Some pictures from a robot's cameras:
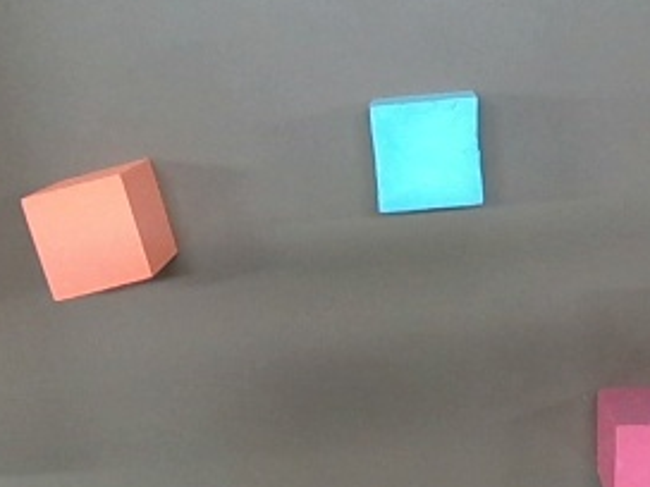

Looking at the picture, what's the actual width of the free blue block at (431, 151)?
About 59 millimetres
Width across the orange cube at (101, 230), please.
About 79 millimetres
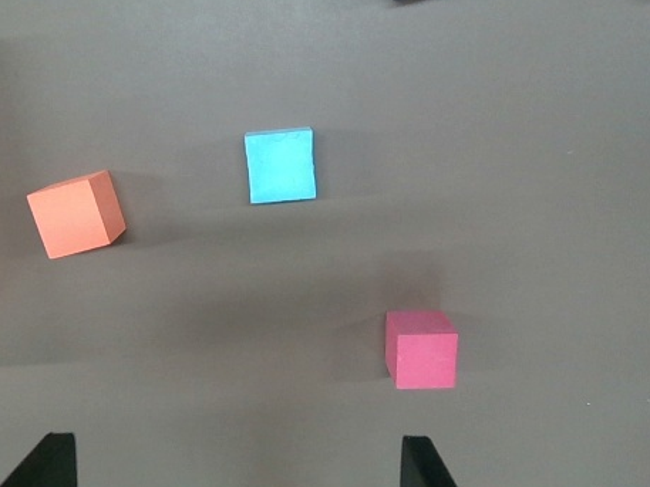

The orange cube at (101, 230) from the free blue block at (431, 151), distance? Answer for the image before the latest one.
About 190 millimetres
